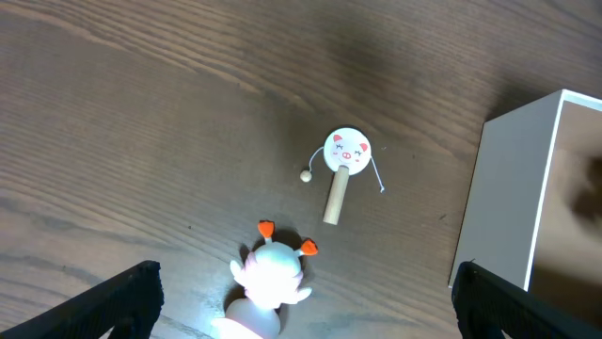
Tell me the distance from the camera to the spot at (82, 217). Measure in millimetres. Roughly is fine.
308 millimeters
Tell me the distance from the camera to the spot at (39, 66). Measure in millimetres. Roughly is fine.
325 millimeters
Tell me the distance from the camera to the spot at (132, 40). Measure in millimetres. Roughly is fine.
335 millimeters
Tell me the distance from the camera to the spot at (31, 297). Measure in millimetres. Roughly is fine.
296 millimeters
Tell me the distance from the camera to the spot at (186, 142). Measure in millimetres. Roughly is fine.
324 millimeters
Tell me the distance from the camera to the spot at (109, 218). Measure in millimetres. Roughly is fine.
309 millimeters
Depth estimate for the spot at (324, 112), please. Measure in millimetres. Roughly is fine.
336 millimeters
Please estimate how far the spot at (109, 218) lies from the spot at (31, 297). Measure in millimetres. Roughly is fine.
101 millimeters
